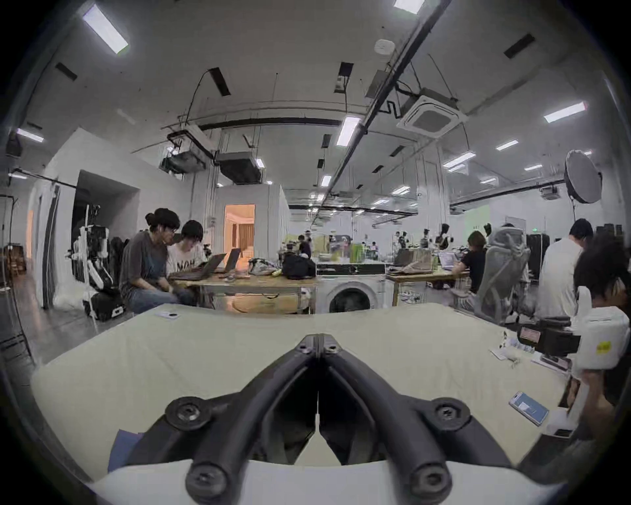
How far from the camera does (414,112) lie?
2.280 meters

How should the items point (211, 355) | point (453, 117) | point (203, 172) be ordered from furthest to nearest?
point (203, 172) → point (453, 117) → point (211, 355)

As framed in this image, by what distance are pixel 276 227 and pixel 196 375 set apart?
602.9 centimetres

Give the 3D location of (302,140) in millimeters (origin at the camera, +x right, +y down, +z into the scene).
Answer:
(-511, -4410, 6506)

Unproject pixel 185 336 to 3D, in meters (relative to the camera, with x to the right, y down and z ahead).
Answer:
(-0.571, 0.364, 0.640)

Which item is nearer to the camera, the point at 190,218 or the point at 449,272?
the point at 449,272

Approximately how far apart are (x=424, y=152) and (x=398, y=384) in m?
7.781

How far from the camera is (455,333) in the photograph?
2.268ft

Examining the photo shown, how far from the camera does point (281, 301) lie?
1.681 meters

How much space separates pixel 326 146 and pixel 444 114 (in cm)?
557.3

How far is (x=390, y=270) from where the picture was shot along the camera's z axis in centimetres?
157.5

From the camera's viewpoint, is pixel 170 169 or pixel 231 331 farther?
pixel 170 169

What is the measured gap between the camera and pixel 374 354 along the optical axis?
625 mm

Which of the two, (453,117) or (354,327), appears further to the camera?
(453,117)

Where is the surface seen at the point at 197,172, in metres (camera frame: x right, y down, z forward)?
(-3.925, -2.683, 5.054)

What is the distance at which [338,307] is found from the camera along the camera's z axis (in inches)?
57.55

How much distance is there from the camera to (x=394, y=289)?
1.534 metres

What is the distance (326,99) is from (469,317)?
5832 millimetres

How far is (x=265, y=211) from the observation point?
609.2 centimetres

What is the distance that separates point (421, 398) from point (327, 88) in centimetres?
587.3

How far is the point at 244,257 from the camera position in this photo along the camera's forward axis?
612.1 centimetres

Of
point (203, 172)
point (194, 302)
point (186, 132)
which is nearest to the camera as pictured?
point (194, 302)

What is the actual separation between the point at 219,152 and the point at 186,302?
18.363 ft
